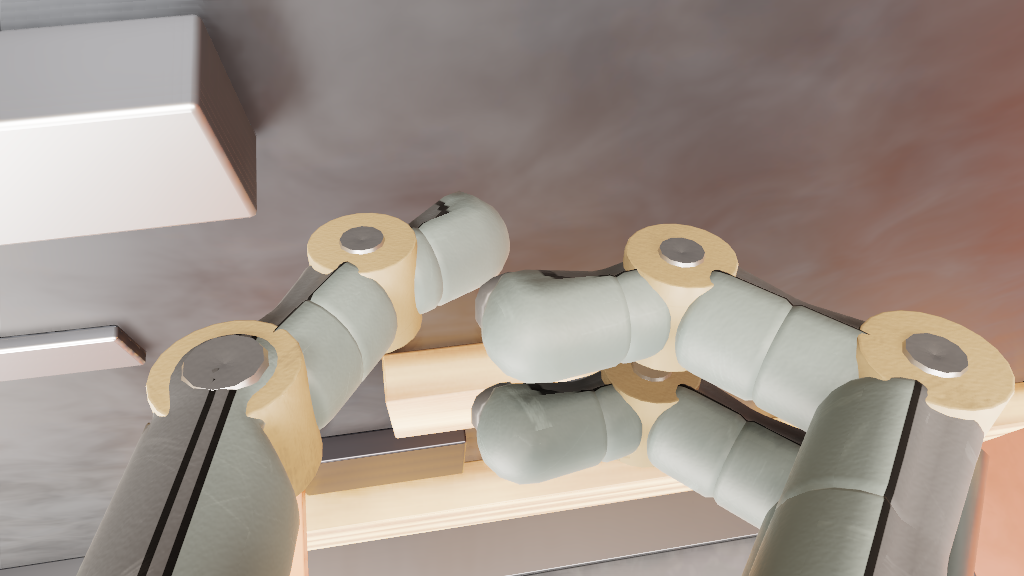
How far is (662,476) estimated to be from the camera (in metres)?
0.71

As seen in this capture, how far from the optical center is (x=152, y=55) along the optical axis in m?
0.17

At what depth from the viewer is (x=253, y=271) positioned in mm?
296

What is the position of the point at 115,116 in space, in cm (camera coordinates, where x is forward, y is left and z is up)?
(16.2, 9.0, 3.9)

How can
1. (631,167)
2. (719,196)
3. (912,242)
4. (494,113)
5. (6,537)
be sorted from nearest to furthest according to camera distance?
(494,113) < (631,167) < (719,196) < (912,242) < (6,537)

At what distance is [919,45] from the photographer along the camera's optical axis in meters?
0.23

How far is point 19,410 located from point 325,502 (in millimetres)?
327

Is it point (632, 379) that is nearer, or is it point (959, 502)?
point (959, 502)

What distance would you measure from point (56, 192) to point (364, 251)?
0.422 ft

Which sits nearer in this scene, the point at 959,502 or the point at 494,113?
the point at 959,502

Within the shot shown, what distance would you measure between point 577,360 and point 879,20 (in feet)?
0.64

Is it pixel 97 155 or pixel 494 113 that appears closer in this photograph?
pixel 97 155

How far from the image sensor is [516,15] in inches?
7.59

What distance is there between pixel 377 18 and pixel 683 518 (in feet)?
2.81

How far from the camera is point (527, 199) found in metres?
0.28

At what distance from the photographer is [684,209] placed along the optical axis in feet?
1.01

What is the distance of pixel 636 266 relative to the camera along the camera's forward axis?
8.4cm

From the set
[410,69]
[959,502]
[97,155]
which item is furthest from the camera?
[410,69]

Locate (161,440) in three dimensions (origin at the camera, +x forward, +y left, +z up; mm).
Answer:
(72, 35, -15)

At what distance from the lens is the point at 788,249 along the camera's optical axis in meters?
0.36

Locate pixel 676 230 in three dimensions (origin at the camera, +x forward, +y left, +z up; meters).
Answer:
(0.090, -0.021, 0.007)

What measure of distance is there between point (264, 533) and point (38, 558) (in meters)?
0.95

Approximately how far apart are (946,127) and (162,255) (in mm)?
310
